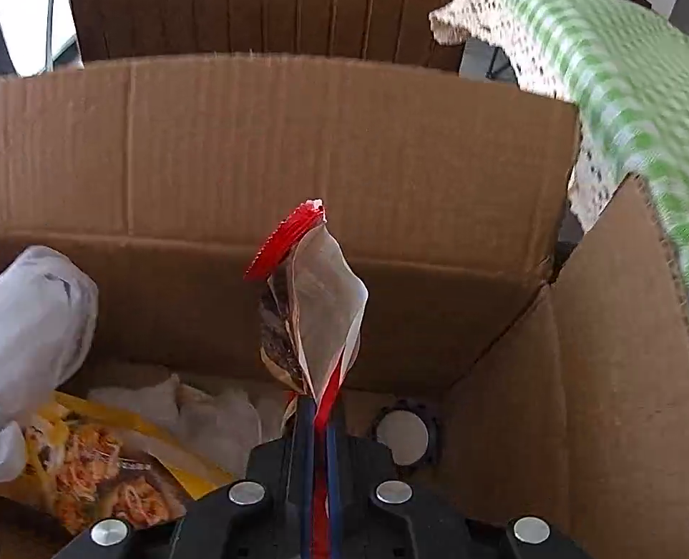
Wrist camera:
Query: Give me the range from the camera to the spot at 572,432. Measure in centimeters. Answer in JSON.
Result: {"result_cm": 14}
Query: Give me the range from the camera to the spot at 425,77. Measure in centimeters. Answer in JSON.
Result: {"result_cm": 16}
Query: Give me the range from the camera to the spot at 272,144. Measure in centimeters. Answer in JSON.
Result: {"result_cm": 17}
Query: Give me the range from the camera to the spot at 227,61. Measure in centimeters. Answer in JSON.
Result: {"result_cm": 16}
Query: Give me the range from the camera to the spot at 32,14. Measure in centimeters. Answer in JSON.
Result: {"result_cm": 125}
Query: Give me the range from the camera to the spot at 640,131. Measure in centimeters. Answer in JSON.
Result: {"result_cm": 12}
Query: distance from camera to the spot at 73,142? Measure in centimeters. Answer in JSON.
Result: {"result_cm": 17}
